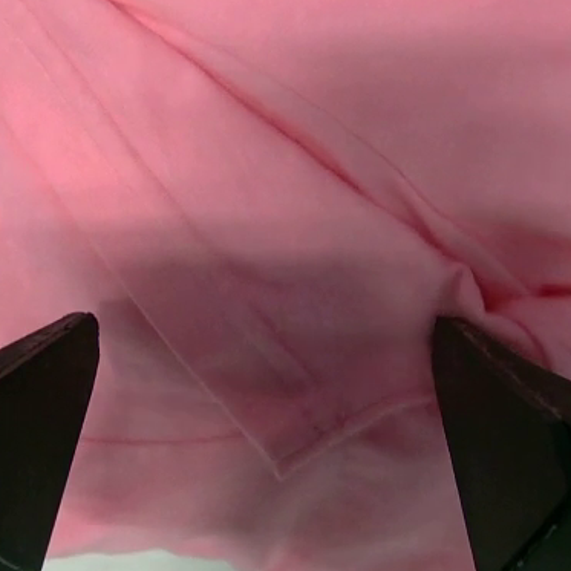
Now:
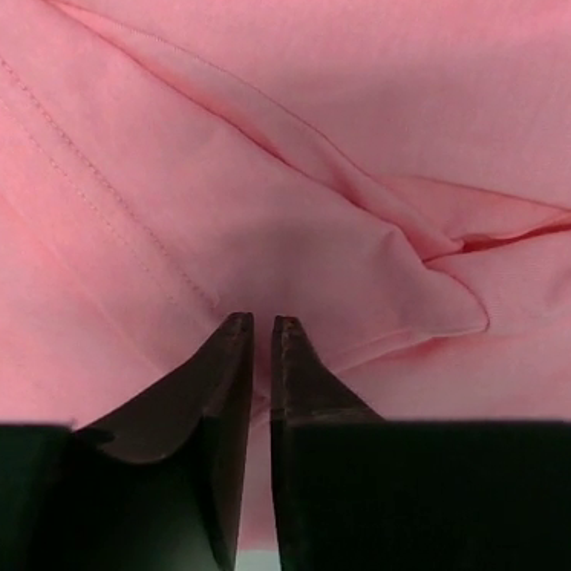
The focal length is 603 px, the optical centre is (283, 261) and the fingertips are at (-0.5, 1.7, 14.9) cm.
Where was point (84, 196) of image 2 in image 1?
[149, 211]
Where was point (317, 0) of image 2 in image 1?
[406, 23]
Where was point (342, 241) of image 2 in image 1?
[404, 274]
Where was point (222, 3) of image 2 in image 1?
[302, 25]
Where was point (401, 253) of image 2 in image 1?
[465, 293]
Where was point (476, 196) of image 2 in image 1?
[561, 243]
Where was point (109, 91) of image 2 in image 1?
[179, 104]
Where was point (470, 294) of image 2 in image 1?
[531, 341]
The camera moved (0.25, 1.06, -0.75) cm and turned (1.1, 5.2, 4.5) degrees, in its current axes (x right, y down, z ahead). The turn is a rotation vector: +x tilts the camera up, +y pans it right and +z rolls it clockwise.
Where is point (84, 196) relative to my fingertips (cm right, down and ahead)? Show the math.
In image 1: (149, 211)
Lens distortion: small
Without the rotation = (149, 211) rotated by (-1.1, -5.2, -4.5) degrees = (87, 235)
Parallax in y = 235 - 196 = 39 px
Pixels from centre = 235 - 261 = -26 px
Depth = (focal length * move down - pixels from centre * move ahead) / parallax = (603 * 1.06 - (-26) * (-0.75)) / 39 = (639.18 - 19.5) / 39 = 619.68 / 39 = 15.9 cm
Right of the camera = (x - centre x) * depth / focal length = (84 - 283) * 15.9 / 603 = -5.2 cm
Down from the camera = (y - centre y) * depth / focal length = (196 - 261) * 15.9 / 603 = -1.7 cm
Offset = (right, down, depth) - fingertips = (-5.2, -1.7, 15.9) - (-0.5, 1.7, 14.9) = (-4.7, -3.4, 1.0) cm
Between the fingers? no
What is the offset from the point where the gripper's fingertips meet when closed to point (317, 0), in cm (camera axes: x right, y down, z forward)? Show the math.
In image 1: (406, 23)
Lens distortion: small
Without the rotation = (406, 23) rotated by (-1.1, -5.2, -4.5) degrees = (331, 33)
Parallax in y = 33 - 0 = 33 px
Pixels from centre = 33 - 261 = -228 px
Depth = (focal length * move down - pixels from centre * move ahead) / parallax = (603 * 1.06 - (-228) * (-0.75)) / 33 = (639.18 - 171) / 33 = 468.18 / 33 = 14.2 cm
Right of the camera = (x - centre x) * depth / focal length = (317 - 283) * 14.2 / 603 = 0.8 cm
Down from the camera = (y - centre y) * depth / focal length = (0 - 261) * 14.2 / 603 = -6.1 cm
Offset = (right, down, depth) - fingertips = (0.8, -6.1, 14.2) - (-0.5, 1.7, 14.9) = (1.3, -7.8, -0.7) cm
Between the fingers? no
